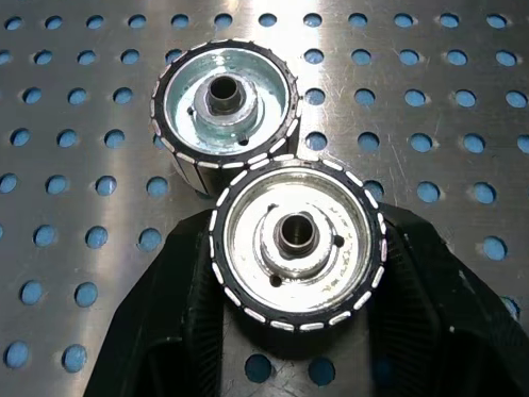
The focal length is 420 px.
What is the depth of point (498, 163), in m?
0.119
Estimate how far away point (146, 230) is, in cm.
11.5
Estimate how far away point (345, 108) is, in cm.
12.8
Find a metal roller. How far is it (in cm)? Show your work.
Location: (225, 100)
Endpoints: (163, 144), (290, 73)
Apparent span = √((290 − 163)² + (144 − 73)²) = 145 px
Actual span ≈ 3.6 cm
Depth = focal length × actual span / apparent span = 420 × 3.6 / 145 = 10.4 cm
